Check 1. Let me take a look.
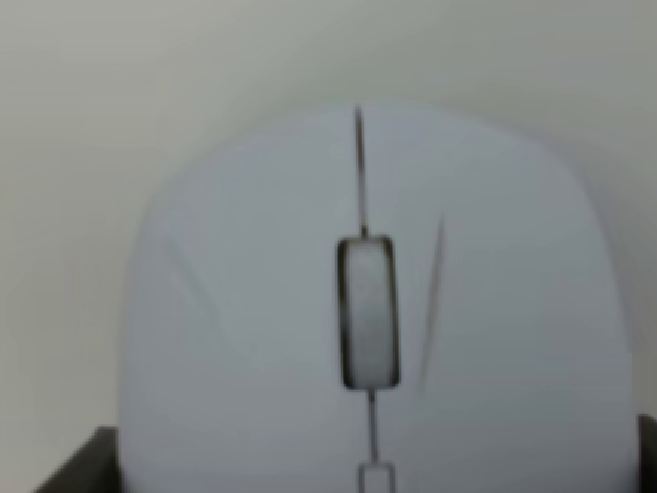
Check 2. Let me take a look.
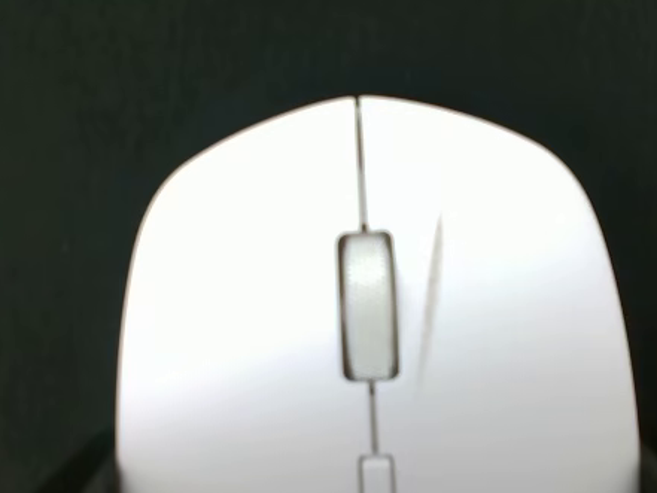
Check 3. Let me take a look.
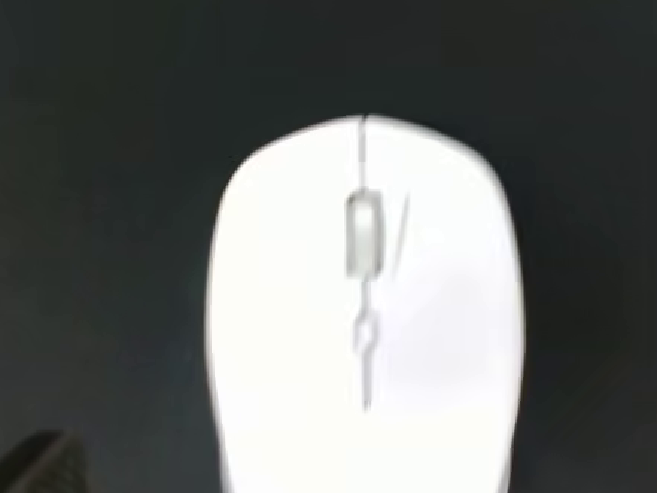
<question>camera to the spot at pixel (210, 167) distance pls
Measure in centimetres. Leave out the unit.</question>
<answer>20</answer>
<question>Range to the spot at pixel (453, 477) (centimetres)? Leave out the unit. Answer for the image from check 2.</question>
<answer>10</answer>
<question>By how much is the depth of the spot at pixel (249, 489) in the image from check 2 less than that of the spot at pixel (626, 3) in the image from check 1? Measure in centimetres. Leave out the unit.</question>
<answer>4</answer>
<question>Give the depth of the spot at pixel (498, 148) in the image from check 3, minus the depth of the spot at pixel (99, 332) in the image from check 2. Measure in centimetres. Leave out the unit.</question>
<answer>6</answer>
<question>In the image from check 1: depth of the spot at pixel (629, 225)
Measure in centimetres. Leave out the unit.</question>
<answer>15</answer>
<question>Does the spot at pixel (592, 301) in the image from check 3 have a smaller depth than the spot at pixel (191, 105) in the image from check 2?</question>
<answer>No</answer>
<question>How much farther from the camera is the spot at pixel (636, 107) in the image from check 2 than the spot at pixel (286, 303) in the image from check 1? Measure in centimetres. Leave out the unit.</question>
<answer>4</answer>
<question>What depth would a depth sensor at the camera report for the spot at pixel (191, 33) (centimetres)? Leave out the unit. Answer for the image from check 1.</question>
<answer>14</answer>
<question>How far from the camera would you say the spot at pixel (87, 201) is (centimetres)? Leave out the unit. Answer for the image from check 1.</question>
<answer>15</answer>
